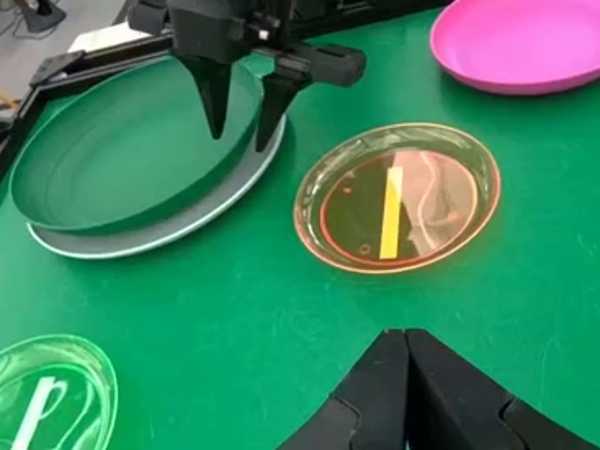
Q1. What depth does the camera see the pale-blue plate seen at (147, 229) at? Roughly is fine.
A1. ~43 cm

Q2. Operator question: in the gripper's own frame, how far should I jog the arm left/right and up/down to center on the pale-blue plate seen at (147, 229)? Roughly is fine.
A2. 18 cm to the left, 6 cm down

